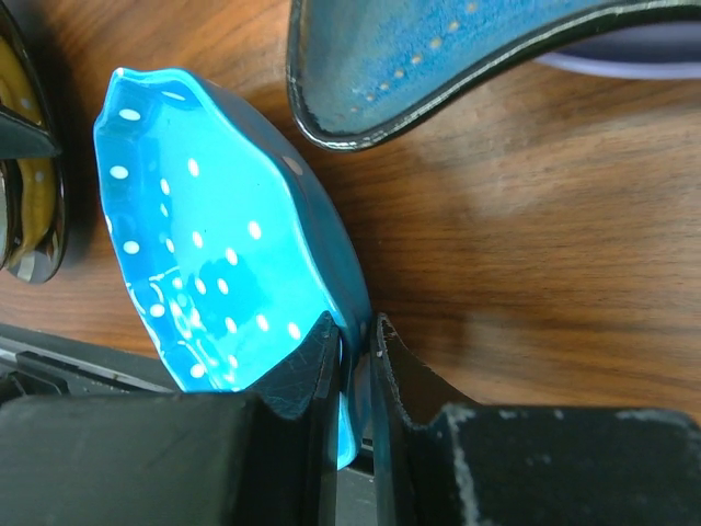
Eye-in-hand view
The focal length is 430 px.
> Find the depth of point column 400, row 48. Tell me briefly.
Estimated at 10.6 cm.
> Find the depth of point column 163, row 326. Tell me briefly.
Estimated at 25.7 cm.
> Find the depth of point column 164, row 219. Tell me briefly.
Estimated at 23.7 cm.
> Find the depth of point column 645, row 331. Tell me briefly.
Estimated at 13.8 cm.
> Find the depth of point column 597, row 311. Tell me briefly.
Estimated at 14.4 cm.
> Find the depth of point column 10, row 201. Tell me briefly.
Estimated at 26.6 cm.
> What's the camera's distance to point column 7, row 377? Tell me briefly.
Roughly 46.7 cm from the viewpoint.
